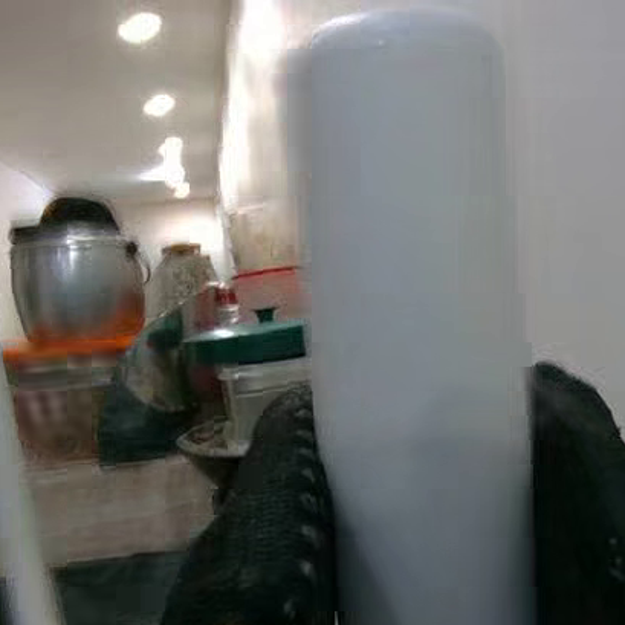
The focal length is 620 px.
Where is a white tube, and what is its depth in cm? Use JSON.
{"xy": [419, 355], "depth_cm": 6.8}
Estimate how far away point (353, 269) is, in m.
0.070
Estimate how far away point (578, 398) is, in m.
0.076
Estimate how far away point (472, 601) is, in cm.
7.1
